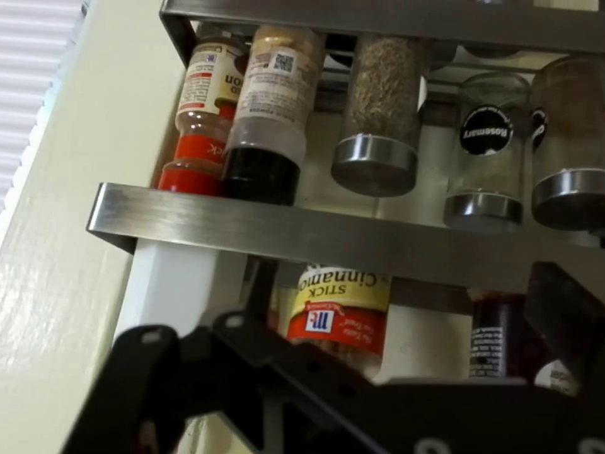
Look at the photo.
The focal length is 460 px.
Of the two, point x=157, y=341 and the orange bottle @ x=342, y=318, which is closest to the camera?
point x=157, y=341
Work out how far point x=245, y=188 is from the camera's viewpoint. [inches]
approx. 9.4 inches
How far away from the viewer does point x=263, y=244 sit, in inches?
approx. 8.3 inches
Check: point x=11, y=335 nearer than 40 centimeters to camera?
yep
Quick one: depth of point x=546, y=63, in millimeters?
approx. 266 millimeters
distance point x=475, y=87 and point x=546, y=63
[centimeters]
approx. 4.1 centimeters
